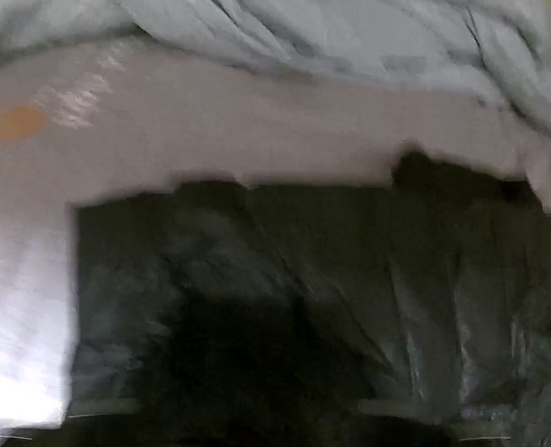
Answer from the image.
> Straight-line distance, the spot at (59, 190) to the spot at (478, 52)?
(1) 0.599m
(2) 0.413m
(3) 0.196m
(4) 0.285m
1
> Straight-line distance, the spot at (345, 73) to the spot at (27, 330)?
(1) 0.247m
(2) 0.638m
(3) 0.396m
3
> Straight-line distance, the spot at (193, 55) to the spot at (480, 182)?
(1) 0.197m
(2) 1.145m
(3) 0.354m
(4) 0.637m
3
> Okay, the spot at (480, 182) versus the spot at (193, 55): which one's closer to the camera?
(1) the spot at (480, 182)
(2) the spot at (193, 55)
1
